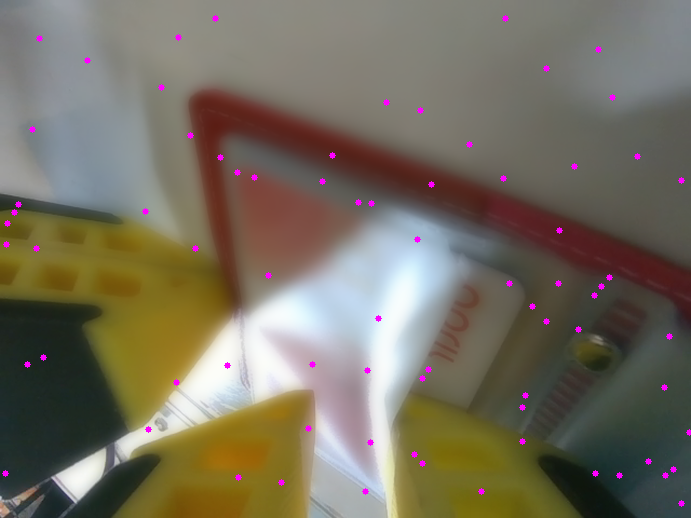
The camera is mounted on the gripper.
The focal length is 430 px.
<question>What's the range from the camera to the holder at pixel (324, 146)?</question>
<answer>I'd estimate 6.9 centimeters.</answer>
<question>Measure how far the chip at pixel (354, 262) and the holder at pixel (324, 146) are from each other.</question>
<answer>Straight line: 2.1 centimeters.</answer>
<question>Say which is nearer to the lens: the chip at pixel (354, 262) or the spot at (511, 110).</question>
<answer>I'd say the spot at (511, 110).</answer>
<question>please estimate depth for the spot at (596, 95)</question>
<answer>4.5 centimeters or so.</answer>
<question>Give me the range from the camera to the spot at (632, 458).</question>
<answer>Roughly 6.3 centimeters from the viewpoint.</answer>
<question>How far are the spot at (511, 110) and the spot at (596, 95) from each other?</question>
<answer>It comes to 0.9 centimeters.</answer>
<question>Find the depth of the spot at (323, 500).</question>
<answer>I'd estimate 17.2 centimeters.</answer>
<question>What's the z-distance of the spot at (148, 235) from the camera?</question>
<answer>Roughly 11.9 centimeters from the viewpoint.</answer>
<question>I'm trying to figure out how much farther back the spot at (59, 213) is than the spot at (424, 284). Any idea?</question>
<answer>Roughly 4.7 centimeters.</answer>
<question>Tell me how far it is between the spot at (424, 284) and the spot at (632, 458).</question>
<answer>4.0 centimeters or so.</answer>
